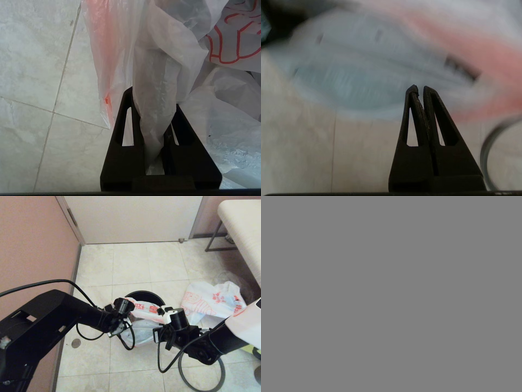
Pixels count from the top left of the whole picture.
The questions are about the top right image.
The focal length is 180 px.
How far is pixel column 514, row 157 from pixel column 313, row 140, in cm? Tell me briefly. About 55.2cm, straight-line.
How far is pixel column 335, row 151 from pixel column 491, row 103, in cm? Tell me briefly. About 44.4cm, straight-line.
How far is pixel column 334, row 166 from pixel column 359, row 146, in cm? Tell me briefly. About 12.2cm, straight-line.
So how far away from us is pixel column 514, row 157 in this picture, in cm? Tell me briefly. 37.2cm.
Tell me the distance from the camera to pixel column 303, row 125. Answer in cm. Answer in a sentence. Its depth is about 56.2cm.
